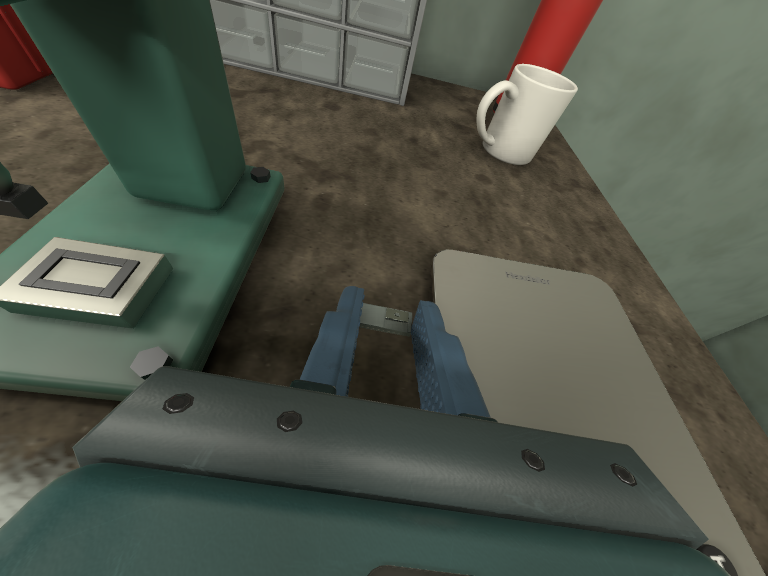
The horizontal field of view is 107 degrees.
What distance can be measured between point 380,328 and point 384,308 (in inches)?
0.49

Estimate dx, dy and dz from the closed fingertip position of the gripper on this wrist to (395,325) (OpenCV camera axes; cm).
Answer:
(0.4, 0.8, 0.1)

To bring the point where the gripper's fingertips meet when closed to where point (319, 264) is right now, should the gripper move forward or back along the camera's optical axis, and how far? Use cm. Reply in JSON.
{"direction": "forward", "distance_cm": 8.1}

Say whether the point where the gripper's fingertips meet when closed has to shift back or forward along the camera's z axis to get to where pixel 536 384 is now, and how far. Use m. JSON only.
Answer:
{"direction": "forward", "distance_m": 0.032}

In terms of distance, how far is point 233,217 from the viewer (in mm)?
216

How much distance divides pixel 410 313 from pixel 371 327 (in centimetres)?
2.4

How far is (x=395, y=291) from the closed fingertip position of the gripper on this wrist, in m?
0.079

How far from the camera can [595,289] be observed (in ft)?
0.820

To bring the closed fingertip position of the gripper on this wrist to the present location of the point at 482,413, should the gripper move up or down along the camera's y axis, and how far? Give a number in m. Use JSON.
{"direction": "down", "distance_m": 0.026}

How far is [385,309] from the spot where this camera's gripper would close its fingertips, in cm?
0.6

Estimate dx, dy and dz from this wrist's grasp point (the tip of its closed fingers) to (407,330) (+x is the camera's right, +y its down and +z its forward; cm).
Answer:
(1.0, 1.1, 0.0)

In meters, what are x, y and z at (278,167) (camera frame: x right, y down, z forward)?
(-0.111, -0.127, 0.299)

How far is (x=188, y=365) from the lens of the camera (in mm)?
151

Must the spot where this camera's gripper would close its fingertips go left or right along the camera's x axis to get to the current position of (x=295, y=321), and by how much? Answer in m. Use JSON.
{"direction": "left", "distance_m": 0.064}

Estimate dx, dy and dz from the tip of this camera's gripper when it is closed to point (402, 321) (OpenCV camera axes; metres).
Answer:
(0.008, 0.007, 0.004)

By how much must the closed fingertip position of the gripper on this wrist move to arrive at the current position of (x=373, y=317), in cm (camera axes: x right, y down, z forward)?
(-0.8, 0.4, 0.1)

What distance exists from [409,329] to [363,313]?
0.026 m

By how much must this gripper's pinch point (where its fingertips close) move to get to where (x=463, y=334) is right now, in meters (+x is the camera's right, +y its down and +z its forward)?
(0.053, 0.020, 0.045)

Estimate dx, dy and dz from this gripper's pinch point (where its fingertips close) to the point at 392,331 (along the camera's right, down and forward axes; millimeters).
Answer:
(2, 12, 0)

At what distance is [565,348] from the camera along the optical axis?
206 mm
